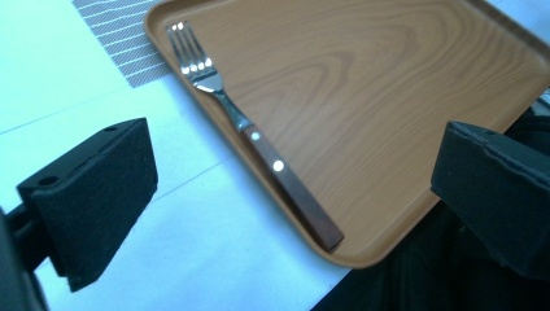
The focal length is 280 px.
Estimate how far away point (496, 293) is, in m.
0.187
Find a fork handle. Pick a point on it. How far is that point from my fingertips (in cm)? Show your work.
Where the fingertips would meet: pixel (287, 143), depth: about 10.8 cm
Fork handle: pixel (323, 230), depth: about 17.7 cm
Ahead = object depth - fingertip depth = 17.7 - 10.8 = 6.9 cm
Right of the fingertips: about 2.6 cm
Down from the fingertips: about 5.1 cm
Distance = sqrt(ahead^2 + right^2 + down^2) = sqrt(6.9^2 + 2.6^2 + 5.1^2) = 9.0 cm
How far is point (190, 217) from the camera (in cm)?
17.4
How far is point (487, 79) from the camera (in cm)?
28.7
